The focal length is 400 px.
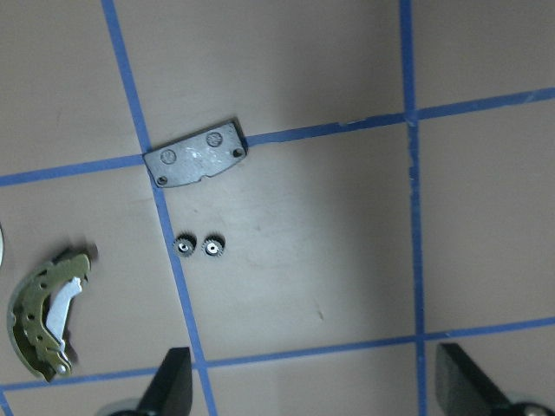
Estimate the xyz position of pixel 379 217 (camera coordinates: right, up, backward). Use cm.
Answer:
(9.7, -0.8, -39.0)

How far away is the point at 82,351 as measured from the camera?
443 mm

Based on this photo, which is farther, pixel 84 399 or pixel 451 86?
pixel 84 399

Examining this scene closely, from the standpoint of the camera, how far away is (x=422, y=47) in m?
0.340

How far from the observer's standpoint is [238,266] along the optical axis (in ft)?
1.338

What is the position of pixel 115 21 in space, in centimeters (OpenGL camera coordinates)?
(-13.7, 15.7, -33.5)

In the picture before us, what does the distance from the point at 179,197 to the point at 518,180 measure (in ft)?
1.052

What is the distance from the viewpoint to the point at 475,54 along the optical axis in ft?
1.121

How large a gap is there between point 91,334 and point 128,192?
171mm

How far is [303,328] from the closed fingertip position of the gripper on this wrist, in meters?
0.280

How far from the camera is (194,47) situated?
341 mm

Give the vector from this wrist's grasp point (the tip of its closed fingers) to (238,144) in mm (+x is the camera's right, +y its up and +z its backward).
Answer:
(-50, 116, -198)

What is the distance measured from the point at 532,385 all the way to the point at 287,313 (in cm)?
29.5

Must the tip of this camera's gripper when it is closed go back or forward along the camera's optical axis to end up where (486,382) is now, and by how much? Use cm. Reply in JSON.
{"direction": "back", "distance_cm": 4.4}

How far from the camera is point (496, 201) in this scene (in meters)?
0.384

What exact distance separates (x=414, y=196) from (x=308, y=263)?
0.401 feet

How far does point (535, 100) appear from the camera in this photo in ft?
1.160

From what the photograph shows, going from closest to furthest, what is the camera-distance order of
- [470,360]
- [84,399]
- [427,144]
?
1. [470,360]
2. [427,144]
3. [84,399]

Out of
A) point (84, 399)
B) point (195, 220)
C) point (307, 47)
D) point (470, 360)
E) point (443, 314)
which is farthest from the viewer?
point (84, 399)

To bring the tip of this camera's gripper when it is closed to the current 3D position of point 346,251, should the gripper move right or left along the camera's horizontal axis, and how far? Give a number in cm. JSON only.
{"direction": "right", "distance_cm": 5.4}

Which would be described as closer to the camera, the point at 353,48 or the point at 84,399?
the point at 353,48

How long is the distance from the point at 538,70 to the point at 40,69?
43.1 centimetres

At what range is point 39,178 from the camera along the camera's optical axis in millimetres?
379

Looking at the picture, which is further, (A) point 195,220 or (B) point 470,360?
(A) point 195,220

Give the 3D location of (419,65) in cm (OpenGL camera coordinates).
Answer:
(12.0, 12.4, -34.5)

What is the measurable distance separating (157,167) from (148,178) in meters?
0.020

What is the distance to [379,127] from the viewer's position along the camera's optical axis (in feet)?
1.189
